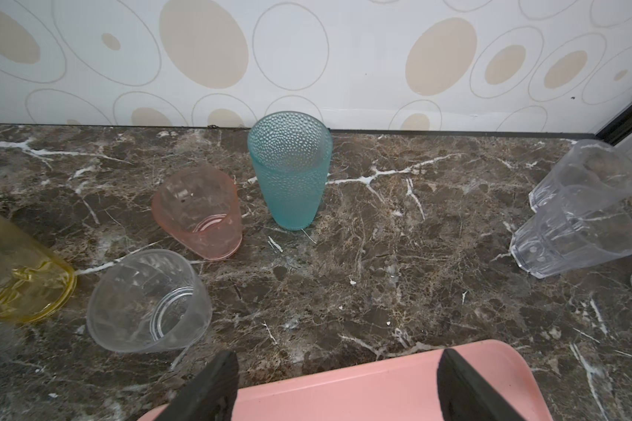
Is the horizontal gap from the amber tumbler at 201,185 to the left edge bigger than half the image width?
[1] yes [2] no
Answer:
2
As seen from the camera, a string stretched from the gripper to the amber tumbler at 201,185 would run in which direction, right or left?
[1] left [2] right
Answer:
1
